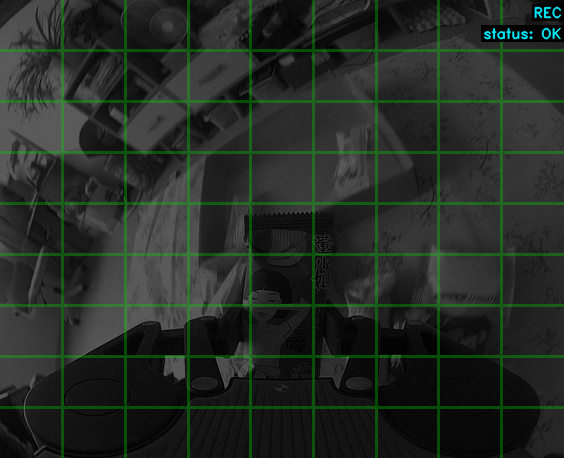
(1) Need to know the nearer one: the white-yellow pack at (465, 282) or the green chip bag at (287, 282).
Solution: The green chip bag.
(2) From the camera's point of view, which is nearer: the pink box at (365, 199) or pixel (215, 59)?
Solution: The pink box at (365, 199).
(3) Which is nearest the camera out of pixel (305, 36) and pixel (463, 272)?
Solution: Pixel (463, 272).
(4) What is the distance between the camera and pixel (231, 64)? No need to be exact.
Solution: Around 85 centimeters.
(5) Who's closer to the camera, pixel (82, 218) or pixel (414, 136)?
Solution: Pixel (414, 136).
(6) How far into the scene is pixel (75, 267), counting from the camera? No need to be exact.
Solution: Around 192 centimeters.
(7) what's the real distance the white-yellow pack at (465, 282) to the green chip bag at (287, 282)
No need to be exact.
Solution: Around 15 centimeters.
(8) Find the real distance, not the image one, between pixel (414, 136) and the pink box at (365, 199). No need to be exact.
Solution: Around 11 centimeters.
